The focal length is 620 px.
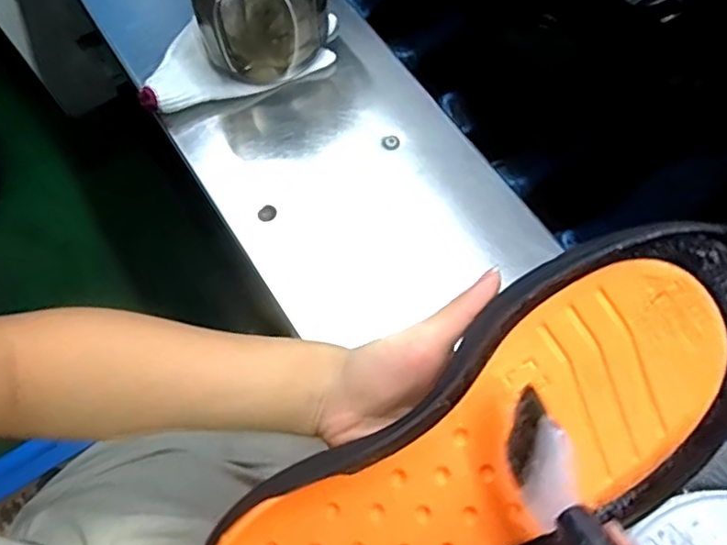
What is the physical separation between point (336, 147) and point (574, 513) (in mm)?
426

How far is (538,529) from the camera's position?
0.310 meters

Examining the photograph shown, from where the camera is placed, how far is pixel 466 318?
0.319 metres

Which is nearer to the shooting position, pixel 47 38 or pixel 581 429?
pixel 581 429

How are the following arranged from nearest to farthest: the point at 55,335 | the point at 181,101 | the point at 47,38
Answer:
1. the point at 55,335
2. the point at 181,101
3. the point at 47,38

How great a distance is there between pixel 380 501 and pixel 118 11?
590mm

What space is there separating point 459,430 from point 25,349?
0.224m

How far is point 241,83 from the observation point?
596mm

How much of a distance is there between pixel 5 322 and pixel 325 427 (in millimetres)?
182

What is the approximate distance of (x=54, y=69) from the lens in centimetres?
111.2

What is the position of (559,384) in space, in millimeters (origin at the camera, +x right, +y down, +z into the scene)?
(94, 54, 312)

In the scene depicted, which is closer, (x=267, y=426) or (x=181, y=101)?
(x=267, y=426)

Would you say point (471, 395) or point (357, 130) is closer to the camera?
point (471, 395)

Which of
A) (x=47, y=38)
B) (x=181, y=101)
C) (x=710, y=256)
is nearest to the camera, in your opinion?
(x=710, y=256)

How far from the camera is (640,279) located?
30.2 cm

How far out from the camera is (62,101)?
1199 mm

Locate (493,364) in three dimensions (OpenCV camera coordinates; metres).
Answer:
(0.063, 0.045, 0.314)

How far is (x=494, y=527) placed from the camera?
0.312 m

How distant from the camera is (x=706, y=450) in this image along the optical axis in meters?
0.305

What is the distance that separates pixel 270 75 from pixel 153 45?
13.4 centimetres

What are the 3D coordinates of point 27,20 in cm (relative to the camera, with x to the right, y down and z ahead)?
(-57.6, -43.0, 101.7)

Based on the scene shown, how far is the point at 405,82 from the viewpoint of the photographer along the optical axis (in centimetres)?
61.5

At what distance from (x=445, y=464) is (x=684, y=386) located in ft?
0.386
